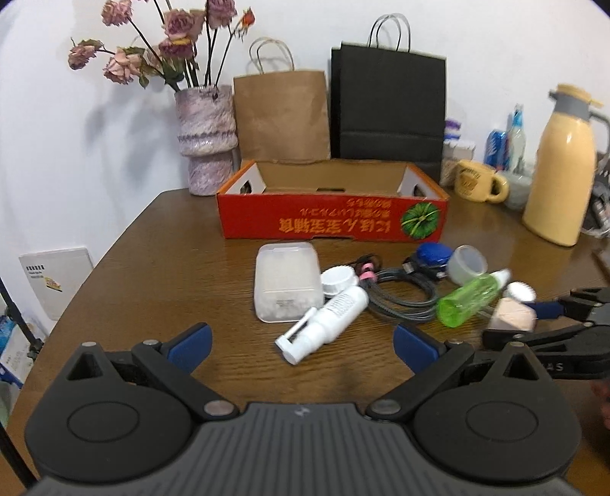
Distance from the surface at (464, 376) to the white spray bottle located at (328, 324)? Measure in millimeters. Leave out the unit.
158

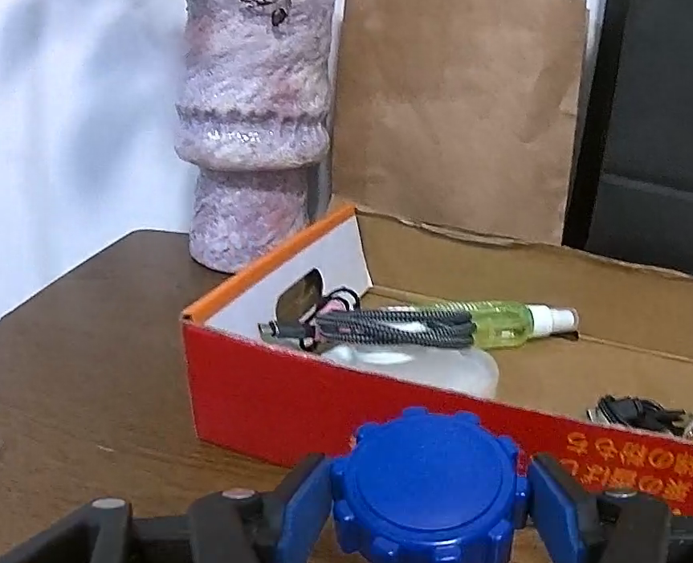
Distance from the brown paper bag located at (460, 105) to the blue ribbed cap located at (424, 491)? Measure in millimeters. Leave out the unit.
390

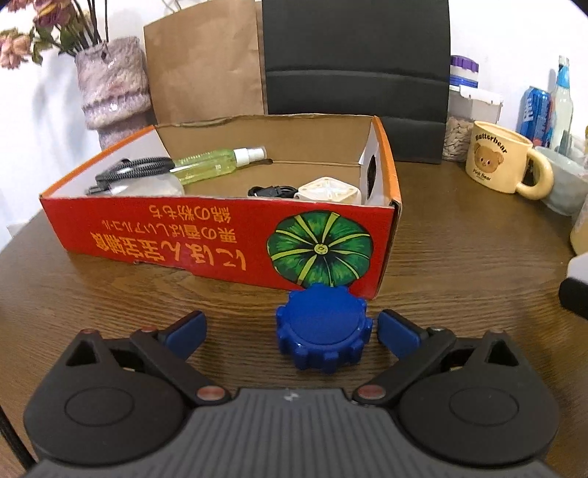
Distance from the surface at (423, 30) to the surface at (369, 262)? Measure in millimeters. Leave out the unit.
332

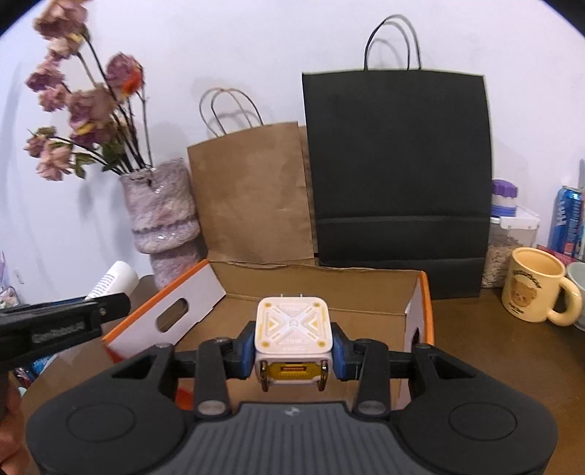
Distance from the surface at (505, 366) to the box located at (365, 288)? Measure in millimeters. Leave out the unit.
213

